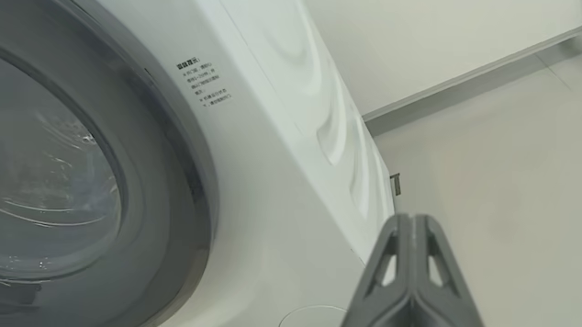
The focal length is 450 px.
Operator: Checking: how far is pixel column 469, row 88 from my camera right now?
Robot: 109.9 cm
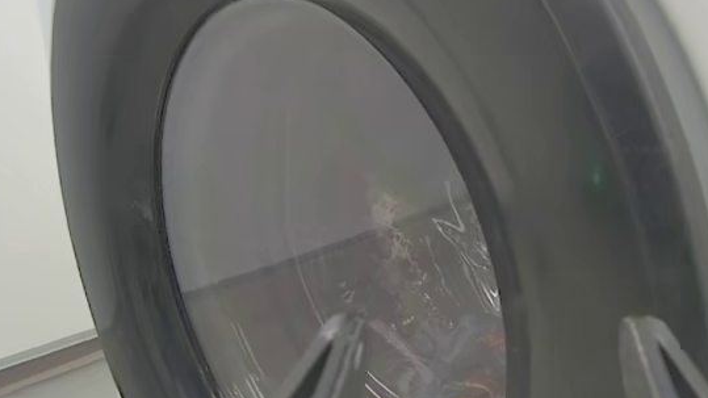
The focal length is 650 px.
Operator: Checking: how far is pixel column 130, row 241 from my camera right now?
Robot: 43.2 cm
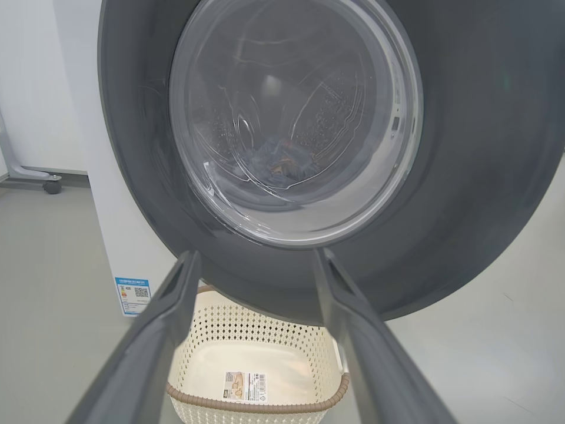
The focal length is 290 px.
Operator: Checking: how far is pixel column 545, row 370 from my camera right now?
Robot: 63.4 cm
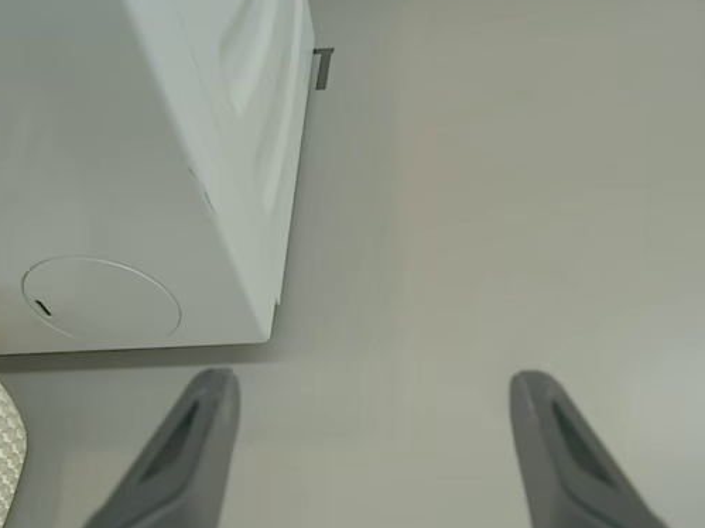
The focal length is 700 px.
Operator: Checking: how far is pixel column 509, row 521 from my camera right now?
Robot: 43.2 cm
